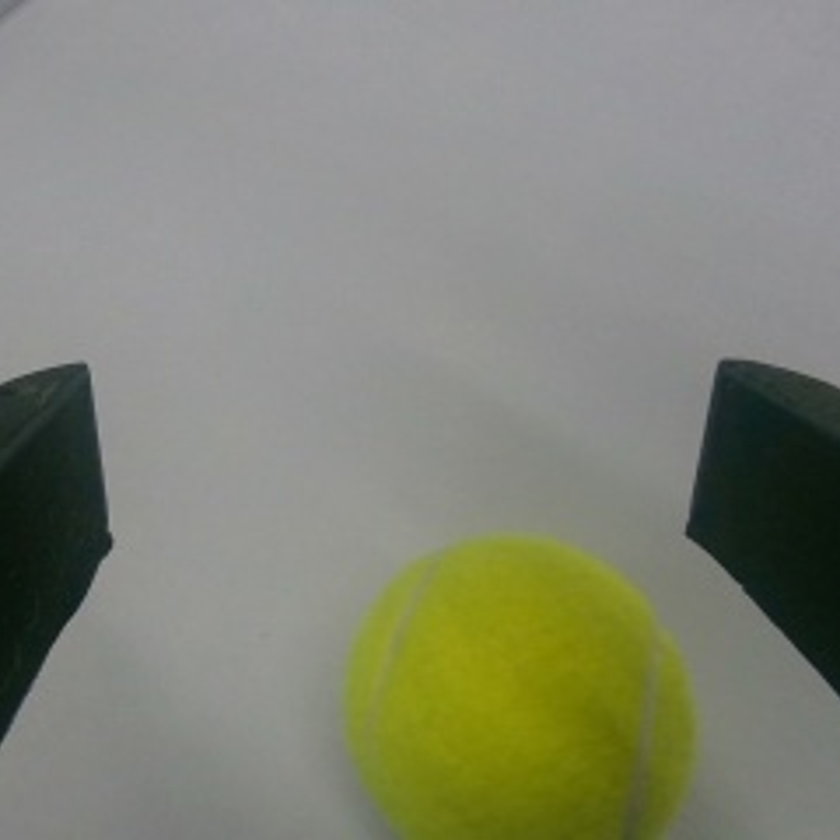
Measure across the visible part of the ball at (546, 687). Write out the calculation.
Real size ≈ 6.4 cm
Edge pixels: (348, 687), (687, 687)
Size in pixels = 687 - 348 = 339 px
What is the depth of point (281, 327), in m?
0.247
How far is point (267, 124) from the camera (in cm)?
29.5
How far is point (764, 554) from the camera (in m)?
0.088
